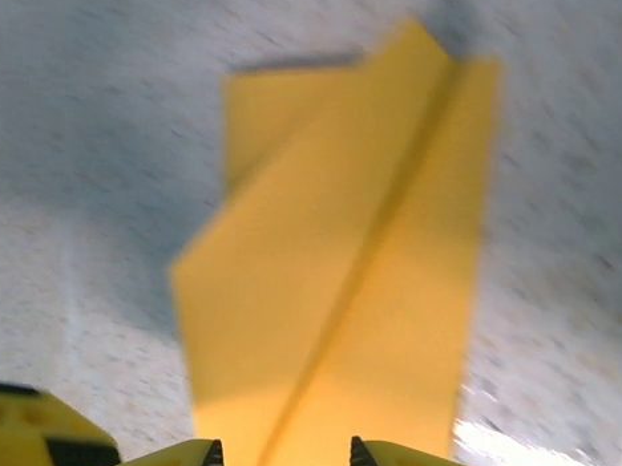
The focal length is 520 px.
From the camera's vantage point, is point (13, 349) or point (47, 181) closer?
point (47, 181)

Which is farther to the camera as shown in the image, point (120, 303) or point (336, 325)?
point (120, 303)

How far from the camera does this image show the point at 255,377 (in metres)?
0.19

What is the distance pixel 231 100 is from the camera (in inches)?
7.04

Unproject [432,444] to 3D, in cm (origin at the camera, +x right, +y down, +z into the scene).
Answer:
(3.4, 5.8, 14.2)

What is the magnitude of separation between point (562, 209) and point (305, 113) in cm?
7.7

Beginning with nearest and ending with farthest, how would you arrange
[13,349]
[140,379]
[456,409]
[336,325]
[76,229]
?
[456,409] < [336,325] < [140,379] < [76,229] < [13,349]

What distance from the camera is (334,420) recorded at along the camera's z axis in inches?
6.46

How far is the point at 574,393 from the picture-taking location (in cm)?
11.7

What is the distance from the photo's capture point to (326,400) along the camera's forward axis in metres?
0.17

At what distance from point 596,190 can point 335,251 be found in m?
0.07

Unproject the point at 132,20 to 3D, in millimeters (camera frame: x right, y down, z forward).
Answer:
(-72, -86, 212)

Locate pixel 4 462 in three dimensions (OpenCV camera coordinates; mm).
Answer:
(-90, 67, 142)

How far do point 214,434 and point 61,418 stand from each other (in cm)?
7.0

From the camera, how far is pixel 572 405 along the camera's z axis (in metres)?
0.12

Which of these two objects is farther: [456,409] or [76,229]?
[76,229]

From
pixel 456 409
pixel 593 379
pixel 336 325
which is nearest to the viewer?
pixel 593 379

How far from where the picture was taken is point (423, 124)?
134mm

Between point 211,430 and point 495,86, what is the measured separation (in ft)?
0.54

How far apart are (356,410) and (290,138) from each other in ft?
0.28

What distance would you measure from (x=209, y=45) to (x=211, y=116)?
0.077 feet

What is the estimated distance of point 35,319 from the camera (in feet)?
1.06

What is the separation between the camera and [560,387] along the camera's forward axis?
11.9 centimetres
